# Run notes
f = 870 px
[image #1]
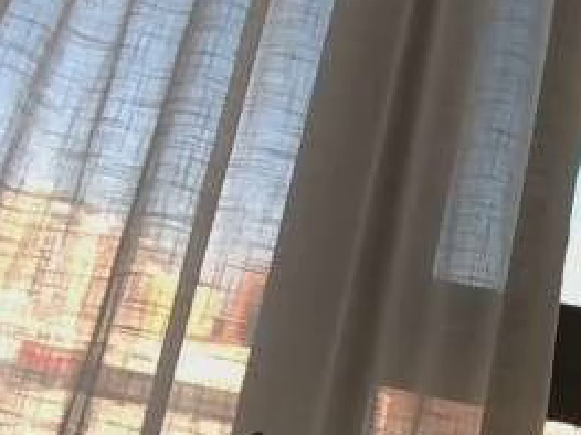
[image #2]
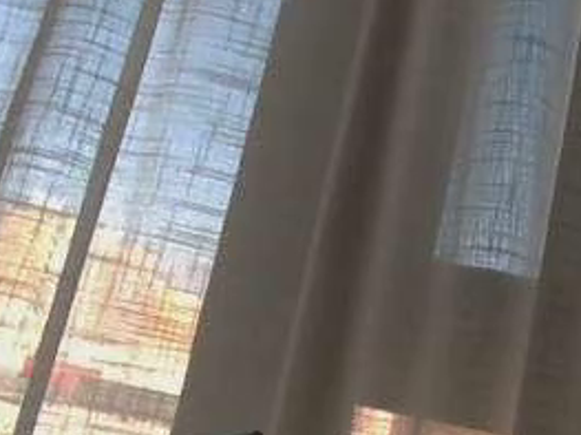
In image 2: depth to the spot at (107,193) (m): 3.65
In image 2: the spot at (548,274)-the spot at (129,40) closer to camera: spot at (548,274)
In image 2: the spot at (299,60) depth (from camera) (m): 3.62
